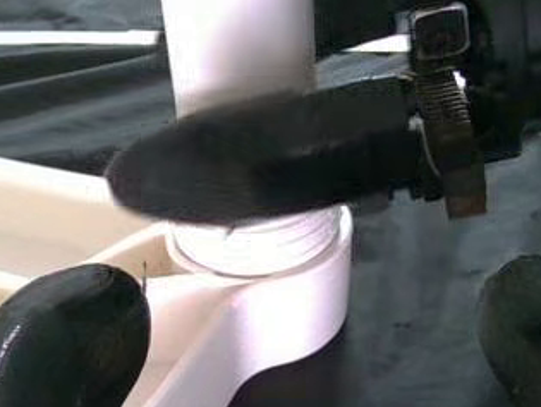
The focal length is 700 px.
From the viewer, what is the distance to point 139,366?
0.317 ft

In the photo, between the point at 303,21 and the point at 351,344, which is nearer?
the point at 303,21

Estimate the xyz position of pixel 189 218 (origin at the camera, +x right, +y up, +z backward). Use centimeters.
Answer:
(-1.8, -0.4, -15.6)

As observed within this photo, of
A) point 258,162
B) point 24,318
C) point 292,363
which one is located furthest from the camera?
point 292,363

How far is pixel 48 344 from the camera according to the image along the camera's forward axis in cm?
7.3

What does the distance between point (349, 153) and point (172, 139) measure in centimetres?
3.7

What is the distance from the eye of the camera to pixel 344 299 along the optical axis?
203 mm

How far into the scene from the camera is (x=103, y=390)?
8.2cm

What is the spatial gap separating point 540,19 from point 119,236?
0.451 ft

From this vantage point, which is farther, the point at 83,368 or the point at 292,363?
the point at 292,363

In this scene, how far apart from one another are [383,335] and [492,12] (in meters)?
0.107

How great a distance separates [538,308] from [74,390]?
55mm

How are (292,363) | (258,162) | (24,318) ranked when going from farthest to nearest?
(292,363), (258,162), (24,318)

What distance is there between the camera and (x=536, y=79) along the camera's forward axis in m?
0.139

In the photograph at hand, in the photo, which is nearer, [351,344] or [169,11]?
[169,11]

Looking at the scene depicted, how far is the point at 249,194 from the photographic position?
0.145 m

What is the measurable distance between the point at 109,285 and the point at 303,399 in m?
0.116

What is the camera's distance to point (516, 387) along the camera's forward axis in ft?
0.289

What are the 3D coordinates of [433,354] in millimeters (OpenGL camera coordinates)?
(48, -45, -201)

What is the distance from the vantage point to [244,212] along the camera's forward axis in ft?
0.487

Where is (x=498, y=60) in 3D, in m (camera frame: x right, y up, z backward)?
(0.045, 0.027, -0.137)

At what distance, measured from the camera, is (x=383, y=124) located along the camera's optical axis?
138mm

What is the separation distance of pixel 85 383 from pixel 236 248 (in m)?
0.094
